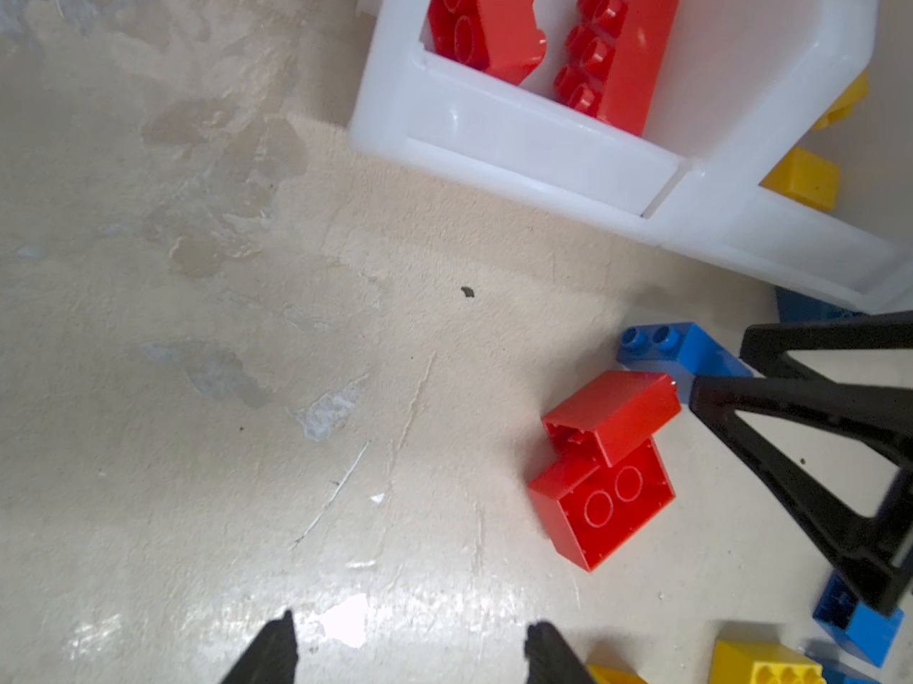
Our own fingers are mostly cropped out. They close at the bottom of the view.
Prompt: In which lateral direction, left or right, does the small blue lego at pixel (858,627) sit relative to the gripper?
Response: Right.

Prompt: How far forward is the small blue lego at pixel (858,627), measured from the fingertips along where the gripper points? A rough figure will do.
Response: 10 cm.

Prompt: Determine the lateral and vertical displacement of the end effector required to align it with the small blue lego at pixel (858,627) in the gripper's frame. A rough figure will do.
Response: 22 cm to the right, then 13 cm down.

